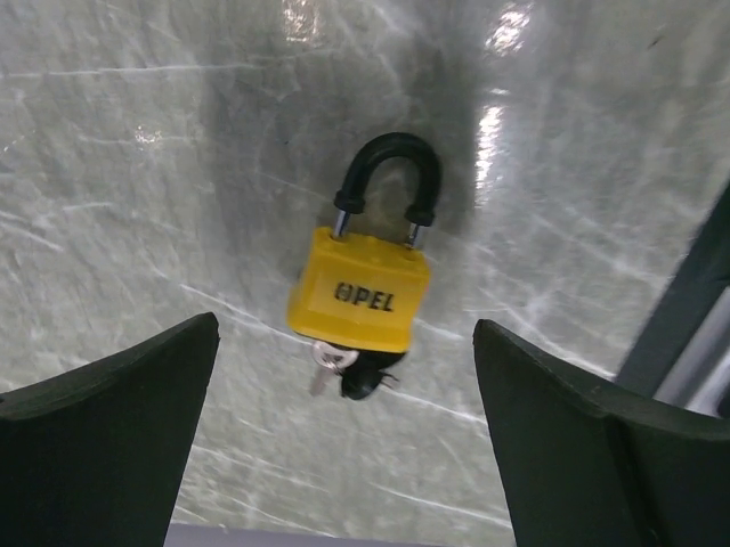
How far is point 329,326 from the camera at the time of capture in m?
0.160

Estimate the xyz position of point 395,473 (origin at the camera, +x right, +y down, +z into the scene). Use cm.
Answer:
(1.9, 11.5, 26.0)

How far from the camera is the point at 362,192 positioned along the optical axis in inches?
5.99

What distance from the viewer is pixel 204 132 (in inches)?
6.08

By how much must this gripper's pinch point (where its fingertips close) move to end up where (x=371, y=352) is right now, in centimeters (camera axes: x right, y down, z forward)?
(0.9, 1.3, 3.1)

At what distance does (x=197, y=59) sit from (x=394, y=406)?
0.175 metres

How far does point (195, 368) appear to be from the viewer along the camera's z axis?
0.429 feet

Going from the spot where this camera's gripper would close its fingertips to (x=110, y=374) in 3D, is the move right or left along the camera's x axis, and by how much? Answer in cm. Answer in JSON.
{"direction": "left", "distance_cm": 4.8}

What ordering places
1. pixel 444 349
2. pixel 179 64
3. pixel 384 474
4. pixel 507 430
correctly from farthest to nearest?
pixel 384 474, pixel 444 349, pixel 179 64, pixel 507 430

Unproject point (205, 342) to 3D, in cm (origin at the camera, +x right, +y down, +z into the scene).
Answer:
(-4.9, 2.1, 13.9)

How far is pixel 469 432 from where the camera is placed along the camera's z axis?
0.238 m

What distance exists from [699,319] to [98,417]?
227mm

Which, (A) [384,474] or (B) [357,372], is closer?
(B) [357,372]

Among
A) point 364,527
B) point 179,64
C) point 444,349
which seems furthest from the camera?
point 364,527

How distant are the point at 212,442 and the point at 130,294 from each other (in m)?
0.103

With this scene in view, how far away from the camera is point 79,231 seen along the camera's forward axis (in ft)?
0.584

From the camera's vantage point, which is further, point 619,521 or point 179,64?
point 179,64

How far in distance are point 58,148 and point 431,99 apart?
5.25 inches

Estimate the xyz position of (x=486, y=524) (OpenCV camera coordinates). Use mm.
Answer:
(80, 162, 289)

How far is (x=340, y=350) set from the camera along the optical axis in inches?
7.01

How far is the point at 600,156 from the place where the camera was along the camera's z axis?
0.507 feet

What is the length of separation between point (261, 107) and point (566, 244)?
124 mm

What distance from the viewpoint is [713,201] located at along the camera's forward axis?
163 millimetres

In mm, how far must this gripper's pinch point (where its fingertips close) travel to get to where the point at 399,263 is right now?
31

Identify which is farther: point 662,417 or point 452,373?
point 452,373

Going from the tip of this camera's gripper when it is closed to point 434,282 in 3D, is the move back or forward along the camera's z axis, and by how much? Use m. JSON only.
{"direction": "forward", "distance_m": 0.036}

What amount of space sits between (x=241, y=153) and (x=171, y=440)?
0.097 metres
